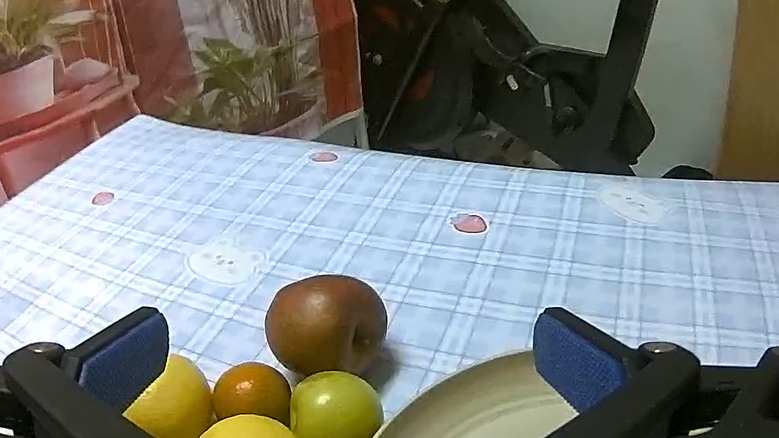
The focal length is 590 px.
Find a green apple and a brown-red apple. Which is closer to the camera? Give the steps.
Green apple: pixel (337, 415), depth ≈ 24.8 cm
Brown-red apple: pixel (327, 335), depth ≈ 28.4 cm
Depths: 24.8 < 28.4
Closer to the camera: green apple
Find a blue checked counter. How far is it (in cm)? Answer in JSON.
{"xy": [586, 248], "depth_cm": 37.9}
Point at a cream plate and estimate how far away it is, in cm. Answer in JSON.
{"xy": [469, 423], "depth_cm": 26.2}
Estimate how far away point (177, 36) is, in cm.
102.8
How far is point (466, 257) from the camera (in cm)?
39.2
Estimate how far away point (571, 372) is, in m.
0.107
